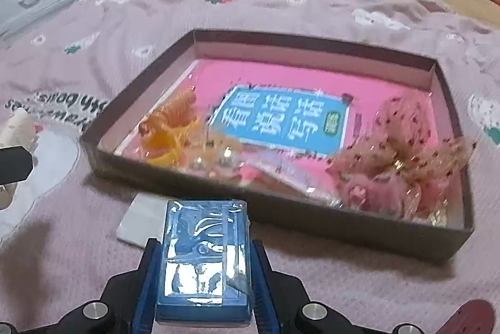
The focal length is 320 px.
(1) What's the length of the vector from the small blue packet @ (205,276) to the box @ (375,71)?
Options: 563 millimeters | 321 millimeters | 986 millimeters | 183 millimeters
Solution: 321 millimeters
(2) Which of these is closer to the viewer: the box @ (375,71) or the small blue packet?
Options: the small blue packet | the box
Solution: the small blue packet
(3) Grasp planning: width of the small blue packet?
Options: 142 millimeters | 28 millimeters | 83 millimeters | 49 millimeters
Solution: 28 millimeters
